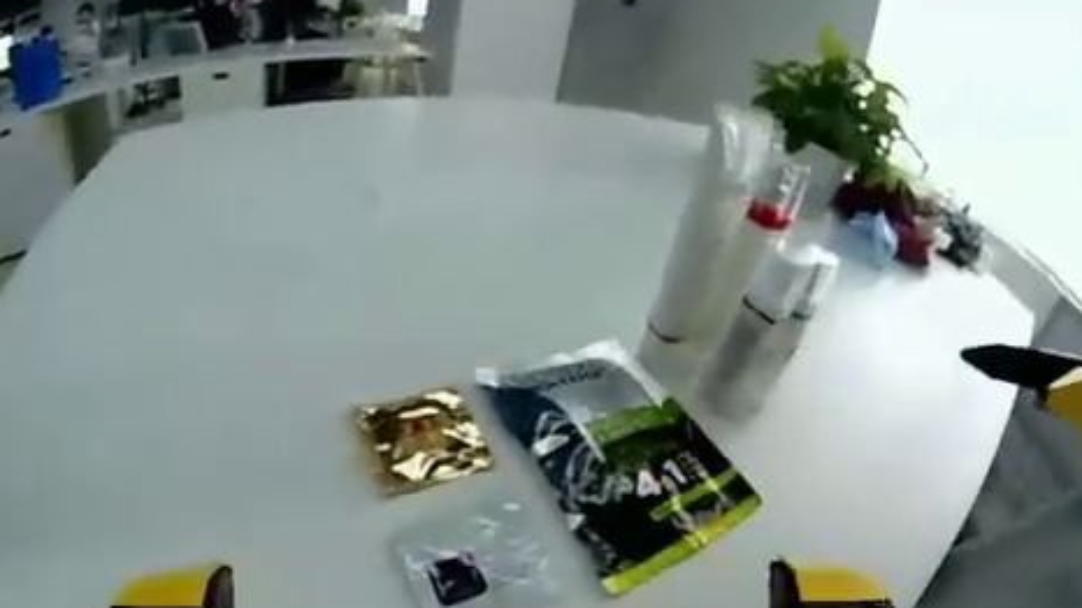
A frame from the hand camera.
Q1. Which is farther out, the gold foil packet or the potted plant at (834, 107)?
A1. potted plant

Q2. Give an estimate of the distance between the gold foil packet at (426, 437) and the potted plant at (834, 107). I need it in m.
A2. 0.989

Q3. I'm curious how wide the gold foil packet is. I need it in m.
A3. 0.058

